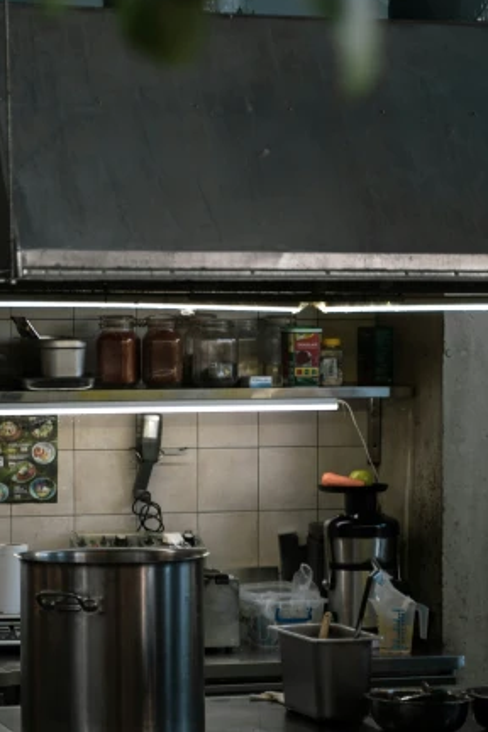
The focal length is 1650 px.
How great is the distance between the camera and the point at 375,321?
6534 millimetres

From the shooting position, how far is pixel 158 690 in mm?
3511

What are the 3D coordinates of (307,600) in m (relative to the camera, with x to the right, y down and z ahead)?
(0.22, 0.83, 5.81)

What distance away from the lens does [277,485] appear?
20.9ft

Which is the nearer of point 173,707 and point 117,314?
point 173,707

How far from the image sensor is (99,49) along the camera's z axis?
3777mm

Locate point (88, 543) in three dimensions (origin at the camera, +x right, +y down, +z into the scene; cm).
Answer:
(-57, 65, 601)

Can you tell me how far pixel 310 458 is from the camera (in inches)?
253

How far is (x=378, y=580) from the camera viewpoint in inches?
225

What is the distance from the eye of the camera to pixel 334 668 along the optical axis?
3.82 meters

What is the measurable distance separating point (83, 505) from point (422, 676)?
1424 millimetres

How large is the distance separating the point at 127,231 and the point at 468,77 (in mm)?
1053

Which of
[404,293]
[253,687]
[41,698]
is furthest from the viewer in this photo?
[253,687]

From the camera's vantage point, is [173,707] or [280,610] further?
[280,610]

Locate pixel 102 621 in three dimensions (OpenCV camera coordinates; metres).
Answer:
(-0.30, 0.54, 3.47)

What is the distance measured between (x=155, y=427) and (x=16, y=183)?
2.71m

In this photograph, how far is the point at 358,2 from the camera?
707 millimetres

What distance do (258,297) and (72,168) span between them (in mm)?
1143

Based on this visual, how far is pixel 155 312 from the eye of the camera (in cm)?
621

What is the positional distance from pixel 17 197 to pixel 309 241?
0.65m

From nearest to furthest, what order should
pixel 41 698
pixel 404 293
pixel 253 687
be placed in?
pixel 41 698 < pixel 404 293 < pixel 253 687

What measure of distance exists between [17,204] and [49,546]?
2.89m

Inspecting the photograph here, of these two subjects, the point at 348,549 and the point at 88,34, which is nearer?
the point at 88,34
